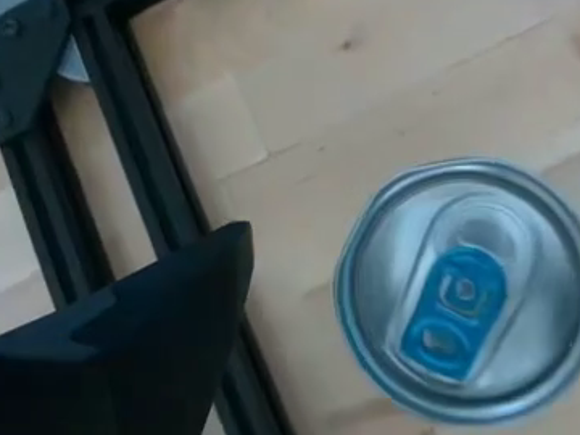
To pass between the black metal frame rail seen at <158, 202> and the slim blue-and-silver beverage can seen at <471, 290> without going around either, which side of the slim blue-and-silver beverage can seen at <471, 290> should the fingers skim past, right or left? left
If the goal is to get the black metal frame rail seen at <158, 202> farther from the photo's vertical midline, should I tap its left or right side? right
